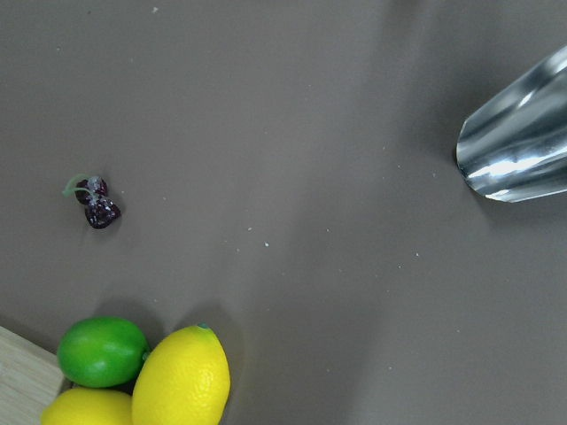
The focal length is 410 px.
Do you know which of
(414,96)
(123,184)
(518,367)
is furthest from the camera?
(123,184)

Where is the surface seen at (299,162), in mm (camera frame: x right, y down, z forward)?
(12, -41, 345)

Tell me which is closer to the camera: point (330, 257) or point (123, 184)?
point (330, 257)

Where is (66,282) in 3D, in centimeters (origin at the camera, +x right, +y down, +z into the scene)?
(-19.8, 6.5, 37.2)

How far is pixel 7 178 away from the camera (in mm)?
399

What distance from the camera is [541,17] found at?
12.73 inches

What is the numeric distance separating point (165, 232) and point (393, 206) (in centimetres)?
19.6

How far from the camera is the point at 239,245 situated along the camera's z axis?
13.63 inches

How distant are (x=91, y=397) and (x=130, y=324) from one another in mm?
57

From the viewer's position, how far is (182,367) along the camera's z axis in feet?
0.93

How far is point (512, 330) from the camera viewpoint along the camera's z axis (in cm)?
29.9

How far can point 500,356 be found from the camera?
29.8 cm

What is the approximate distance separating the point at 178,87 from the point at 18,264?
0.23 metres

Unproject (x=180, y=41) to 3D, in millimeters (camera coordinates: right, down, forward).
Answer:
(-97, -159, 382)

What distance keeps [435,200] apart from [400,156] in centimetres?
4.5

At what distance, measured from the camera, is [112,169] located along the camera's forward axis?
0.38 metres

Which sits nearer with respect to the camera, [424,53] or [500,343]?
[500,343]

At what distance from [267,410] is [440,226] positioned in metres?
0.20

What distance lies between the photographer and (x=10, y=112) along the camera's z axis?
40.9 centimetres

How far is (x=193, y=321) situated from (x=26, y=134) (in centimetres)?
25.1

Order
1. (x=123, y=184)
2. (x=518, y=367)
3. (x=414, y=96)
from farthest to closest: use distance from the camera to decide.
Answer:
(x=123, y=184) > (x=414, y=96) > (x=518, y=367)

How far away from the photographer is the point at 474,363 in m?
0.30
